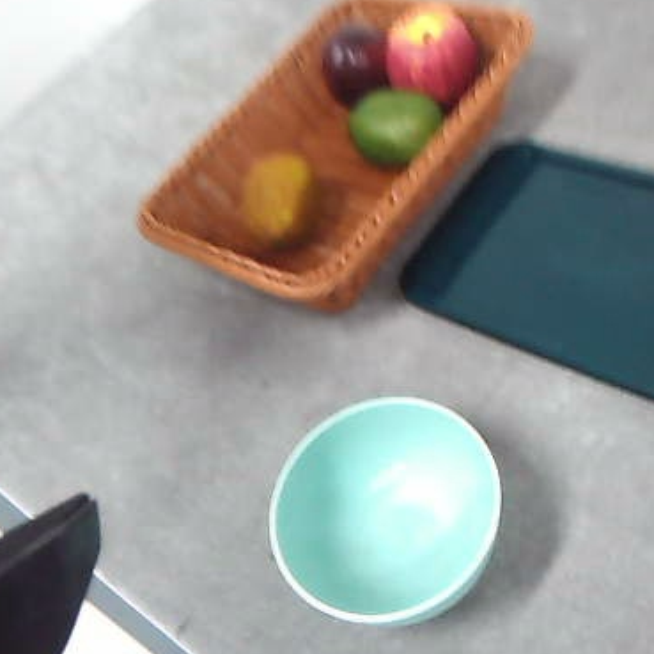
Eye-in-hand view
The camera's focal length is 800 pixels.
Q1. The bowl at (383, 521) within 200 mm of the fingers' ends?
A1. No

